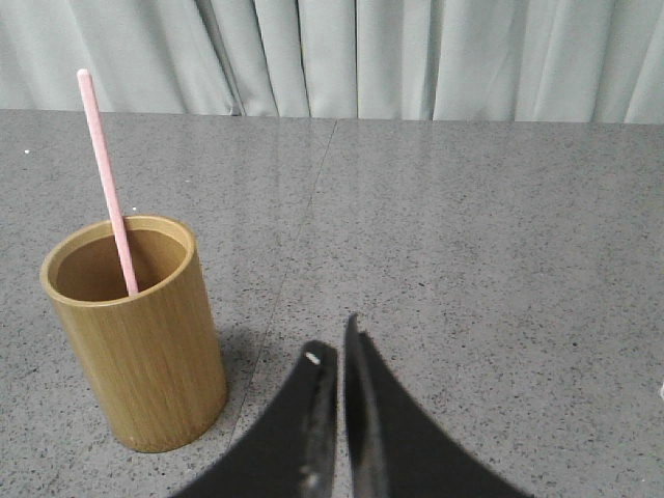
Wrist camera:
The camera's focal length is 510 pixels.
Please report the distance between the lens and the bamboo cylinder.
276 mm
Need to know how long the bamboo cylinder is before moving on.
150 mm
